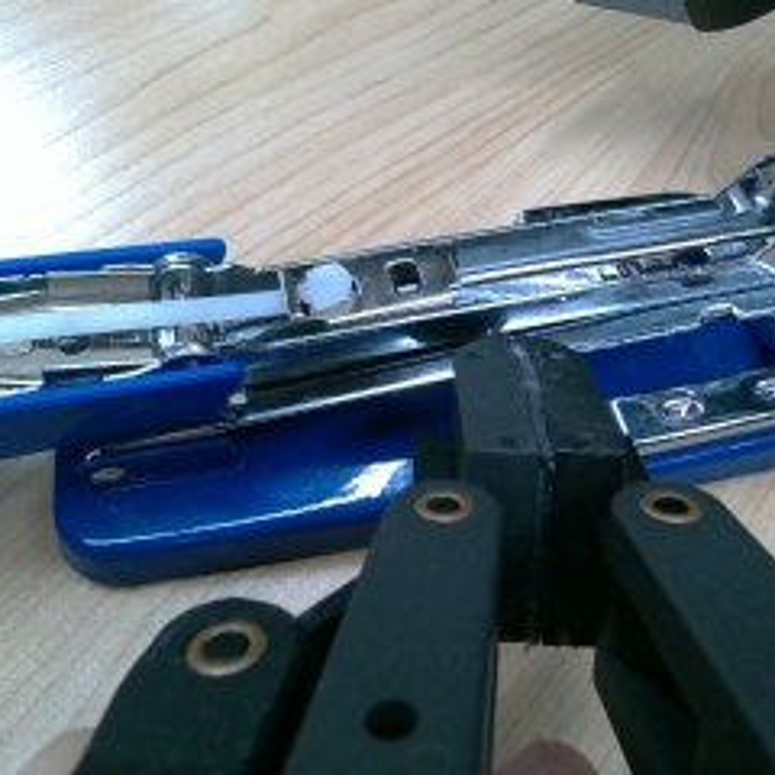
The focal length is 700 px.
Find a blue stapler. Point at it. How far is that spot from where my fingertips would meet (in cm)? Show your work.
Where the fingertips would meet: at (502, 434), depth ≈ 11.4 cm
Blue stapler: at (230, 389), depth ≈ 9.3 cm
Forward = object depth - fingertip depth = 9.3 - 11.4 = -2.1 cm
Right of the fingertips ≈ -3.8 cm
Down from the fingertips ≈ -0.7 cm
Distance = sqrt(forward^2 + right^2 + down^2) = sqrt((-2.1)^2 + (-3.8)^2 + (-0.7)^2) = 4.4 cm
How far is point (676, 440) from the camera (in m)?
0.113
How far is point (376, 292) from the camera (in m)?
0.101
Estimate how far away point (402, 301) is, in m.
0.101
